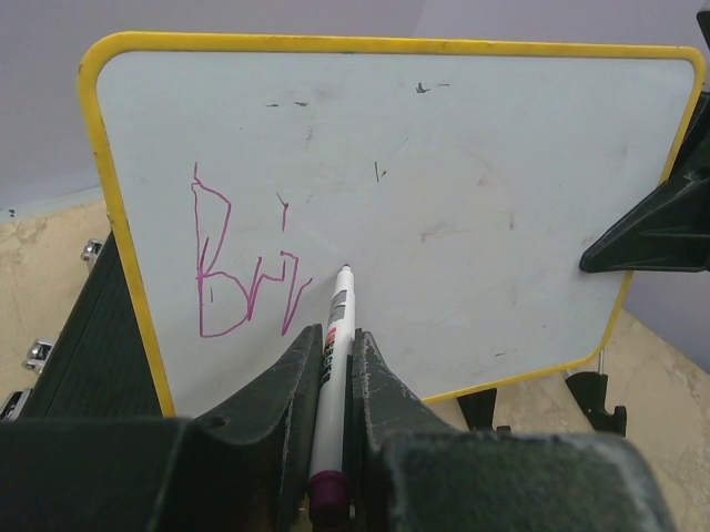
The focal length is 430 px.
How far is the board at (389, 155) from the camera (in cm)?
21.8
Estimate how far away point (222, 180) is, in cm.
17.5
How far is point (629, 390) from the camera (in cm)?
49.9
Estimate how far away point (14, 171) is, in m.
0.389
